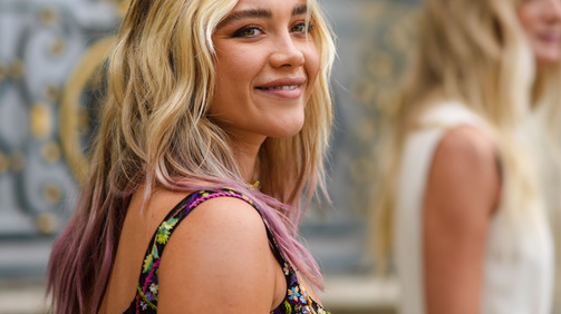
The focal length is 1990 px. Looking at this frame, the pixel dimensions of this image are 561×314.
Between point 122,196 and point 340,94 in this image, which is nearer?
point 122,196

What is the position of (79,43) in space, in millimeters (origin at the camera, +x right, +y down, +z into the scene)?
(-921, -520, 9161)

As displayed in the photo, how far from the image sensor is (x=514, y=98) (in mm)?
5408

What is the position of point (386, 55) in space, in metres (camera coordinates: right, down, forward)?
(0.54, -0.52, 10.19)

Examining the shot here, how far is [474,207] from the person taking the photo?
16.2 feet

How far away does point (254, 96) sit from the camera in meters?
2.95

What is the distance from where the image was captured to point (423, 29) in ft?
19.5

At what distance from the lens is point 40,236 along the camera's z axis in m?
8.69

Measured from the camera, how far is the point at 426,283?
5019 millimetres

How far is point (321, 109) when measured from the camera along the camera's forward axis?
3.34 metres

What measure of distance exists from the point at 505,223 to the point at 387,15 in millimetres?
5223

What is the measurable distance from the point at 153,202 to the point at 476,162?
2367mm

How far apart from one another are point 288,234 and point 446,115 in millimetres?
2520

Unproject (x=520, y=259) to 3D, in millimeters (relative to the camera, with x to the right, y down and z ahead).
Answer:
(624, 268, 5176)

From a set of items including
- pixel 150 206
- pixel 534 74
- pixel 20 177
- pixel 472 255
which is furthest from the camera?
pixel 20 177

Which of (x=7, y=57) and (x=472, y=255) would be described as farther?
(x=7, y=57)

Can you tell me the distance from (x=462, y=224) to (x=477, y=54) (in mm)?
800

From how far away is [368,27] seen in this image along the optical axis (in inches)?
406

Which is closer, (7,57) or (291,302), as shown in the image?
(291,302)

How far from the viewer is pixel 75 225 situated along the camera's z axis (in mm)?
3148

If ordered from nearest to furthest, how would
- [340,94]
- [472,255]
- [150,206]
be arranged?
[150,206] → [472,255] → [340,94]

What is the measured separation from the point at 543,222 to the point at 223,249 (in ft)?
9.07

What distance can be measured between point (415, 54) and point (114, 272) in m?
3.18
